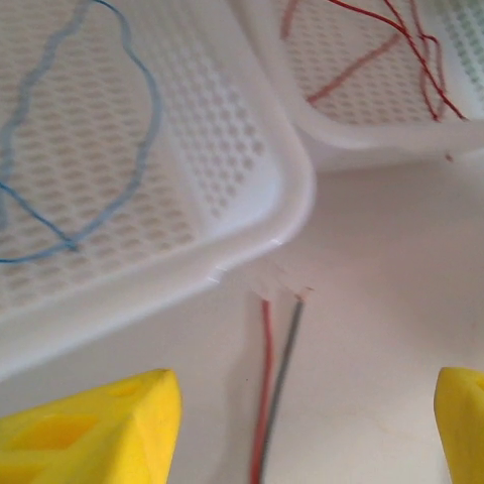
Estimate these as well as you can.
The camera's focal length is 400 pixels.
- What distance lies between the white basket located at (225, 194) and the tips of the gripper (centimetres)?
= 16.2
